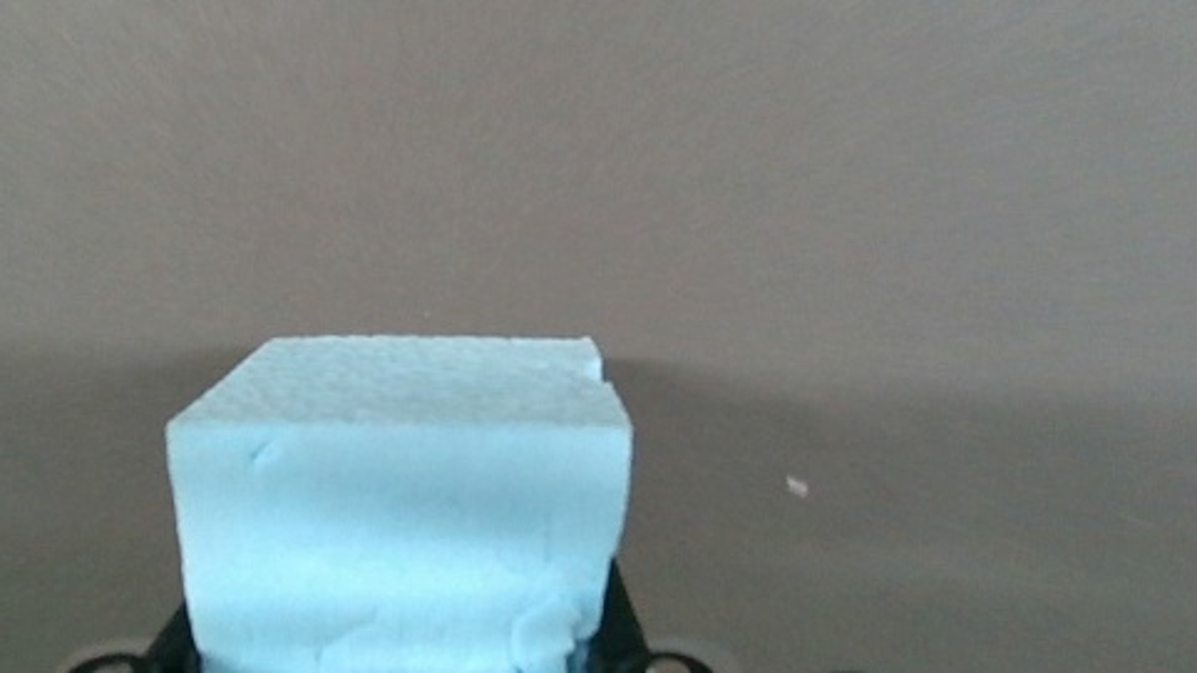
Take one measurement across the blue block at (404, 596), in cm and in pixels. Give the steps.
Real size ≈ 5.8 cm
Edge pixels: (187, 596), (602, 596)
Apparent size = 602 − 187 = 415 px
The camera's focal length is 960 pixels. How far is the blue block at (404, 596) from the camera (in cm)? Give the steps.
Distance from the camera = focal length × real size / apparent size = 960 × 5.8 / 415 = 13.4 cm
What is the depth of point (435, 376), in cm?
17.3
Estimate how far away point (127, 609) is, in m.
0.216
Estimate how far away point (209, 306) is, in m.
0.209
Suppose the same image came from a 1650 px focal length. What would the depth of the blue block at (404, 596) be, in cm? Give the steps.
Distance from the camera = focal length × real size / apparent size = 1650 × 5.8 / 415 = 23.1 cm
